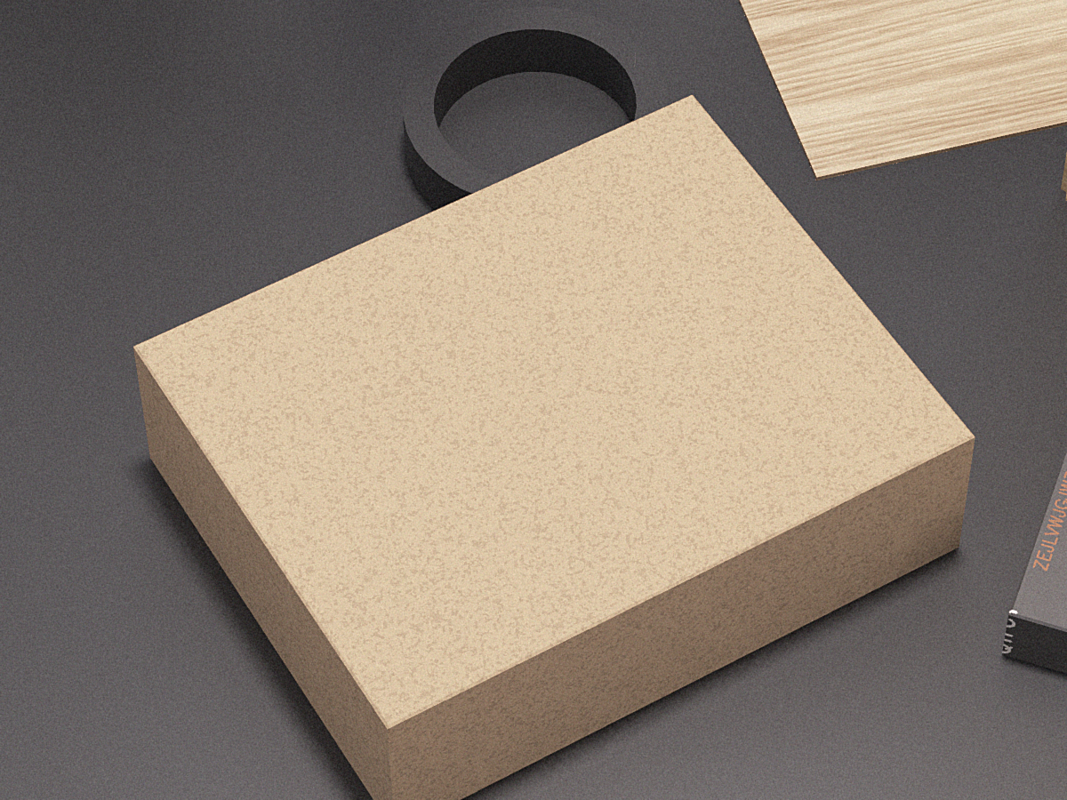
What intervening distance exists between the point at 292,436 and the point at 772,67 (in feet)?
0.95

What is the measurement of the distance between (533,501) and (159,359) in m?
0.14

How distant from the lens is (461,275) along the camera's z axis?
1280 millimetres

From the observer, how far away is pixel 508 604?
119.6cm

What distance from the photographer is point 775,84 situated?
4.653 ft

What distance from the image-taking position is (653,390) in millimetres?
1248

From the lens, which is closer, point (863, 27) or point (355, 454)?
point (355, 454)

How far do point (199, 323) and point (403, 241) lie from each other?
0.08m

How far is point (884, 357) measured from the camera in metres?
1.26

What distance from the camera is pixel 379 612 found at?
3.919 feet

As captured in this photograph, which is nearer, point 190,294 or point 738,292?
point 738,292

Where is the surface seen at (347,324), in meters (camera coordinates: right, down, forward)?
(-0.064, -0.026, 1.267)

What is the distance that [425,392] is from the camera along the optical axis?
4.097ft

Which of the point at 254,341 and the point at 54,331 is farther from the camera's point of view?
the point at 54,331

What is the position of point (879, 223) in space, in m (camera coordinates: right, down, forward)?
(0.129, -0.066, 1.377)

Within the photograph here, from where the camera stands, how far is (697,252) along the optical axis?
128.5cm

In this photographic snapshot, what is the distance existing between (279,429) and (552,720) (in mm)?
134
